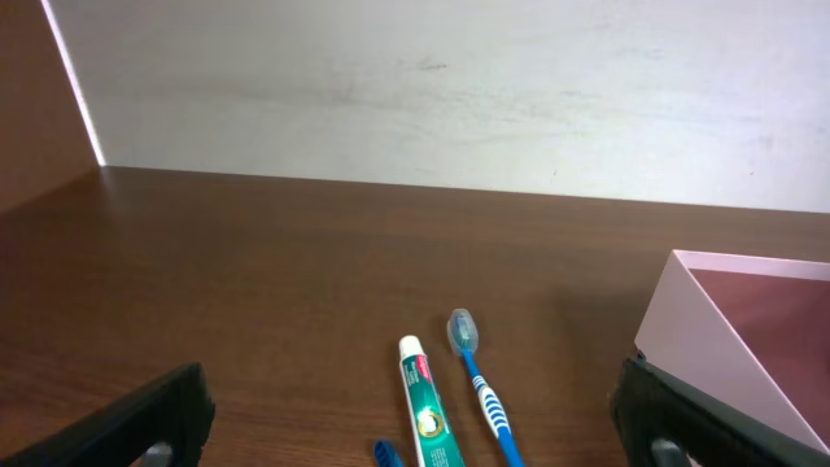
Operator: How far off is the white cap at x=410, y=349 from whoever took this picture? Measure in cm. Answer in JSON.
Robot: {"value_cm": 30.8}
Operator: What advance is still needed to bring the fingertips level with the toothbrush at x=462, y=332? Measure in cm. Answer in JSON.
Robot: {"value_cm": 19.1}
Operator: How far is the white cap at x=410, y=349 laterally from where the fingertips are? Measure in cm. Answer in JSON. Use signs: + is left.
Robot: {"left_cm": 0.3}
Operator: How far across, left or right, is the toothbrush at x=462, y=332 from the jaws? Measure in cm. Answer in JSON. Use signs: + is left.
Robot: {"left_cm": -3.7}
